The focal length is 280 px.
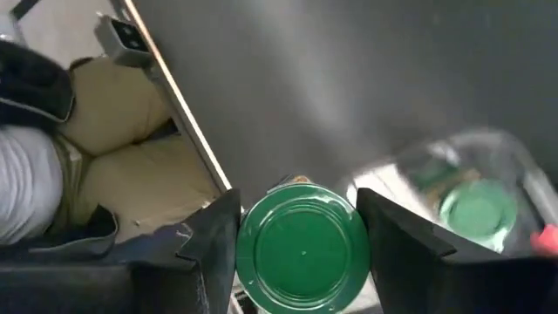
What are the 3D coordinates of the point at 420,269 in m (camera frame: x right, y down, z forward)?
(0.034, 0.027, 0.066)

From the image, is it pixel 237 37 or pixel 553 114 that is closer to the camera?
pixel 553 114

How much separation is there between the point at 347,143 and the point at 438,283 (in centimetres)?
27.0

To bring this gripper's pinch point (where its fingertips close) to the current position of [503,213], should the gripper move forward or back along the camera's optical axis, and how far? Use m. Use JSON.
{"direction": "forward", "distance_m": 0.084}

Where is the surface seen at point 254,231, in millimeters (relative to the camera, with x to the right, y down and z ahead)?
(-7, 25, 93)

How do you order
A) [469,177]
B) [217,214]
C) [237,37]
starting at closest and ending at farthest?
[217,214]
[469,177]
[237,37]

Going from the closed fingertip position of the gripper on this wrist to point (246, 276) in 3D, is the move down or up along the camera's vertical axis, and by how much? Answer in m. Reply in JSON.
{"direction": "down", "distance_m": 0.020}

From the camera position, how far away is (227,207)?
8.6 centimetres

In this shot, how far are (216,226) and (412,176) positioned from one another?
286 mm

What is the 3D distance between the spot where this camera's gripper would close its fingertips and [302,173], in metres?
0.235

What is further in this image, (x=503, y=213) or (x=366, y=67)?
(x=366, y=67)

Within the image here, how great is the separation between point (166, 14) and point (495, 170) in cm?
41.9

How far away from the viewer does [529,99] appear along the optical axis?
269mm

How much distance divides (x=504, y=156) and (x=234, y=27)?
32.5 cm

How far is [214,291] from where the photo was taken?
6.8 centimetres

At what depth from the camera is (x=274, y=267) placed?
91 mm

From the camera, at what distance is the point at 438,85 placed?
0.290m

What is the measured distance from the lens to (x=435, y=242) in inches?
2.59

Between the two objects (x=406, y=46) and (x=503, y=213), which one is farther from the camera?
(x=406, y=46)

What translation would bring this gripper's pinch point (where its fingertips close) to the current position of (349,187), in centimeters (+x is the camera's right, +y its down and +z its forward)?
(7.4, 1.9, 22.0)

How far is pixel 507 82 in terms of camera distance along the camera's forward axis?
10.73 inches

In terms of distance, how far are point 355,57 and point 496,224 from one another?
0.204 metres

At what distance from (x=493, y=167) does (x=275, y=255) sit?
0.294 meters

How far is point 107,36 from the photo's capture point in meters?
0.333

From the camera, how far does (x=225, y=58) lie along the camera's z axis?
35.1 centimetres

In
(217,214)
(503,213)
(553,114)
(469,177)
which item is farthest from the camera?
(553,114)

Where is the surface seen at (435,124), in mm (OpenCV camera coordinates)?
(166, -32, 295)
